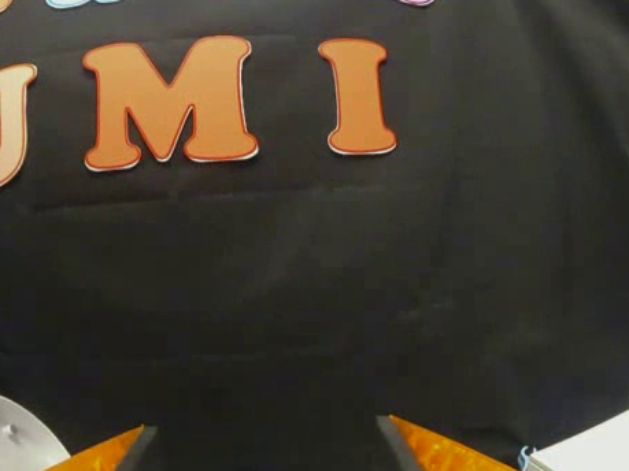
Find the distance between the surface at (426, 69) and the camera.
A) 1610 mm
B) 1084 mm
B) 1084 mm
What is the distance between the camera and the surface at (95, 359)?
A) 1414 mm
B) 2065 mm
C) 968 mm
C) 968 mm
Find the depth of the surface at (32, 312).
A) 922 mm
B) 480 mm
A) 922 mm
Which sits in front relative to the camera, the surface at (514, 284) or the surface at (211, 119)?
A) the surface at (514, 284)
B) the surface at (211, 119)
B) the surface at (211, 119)
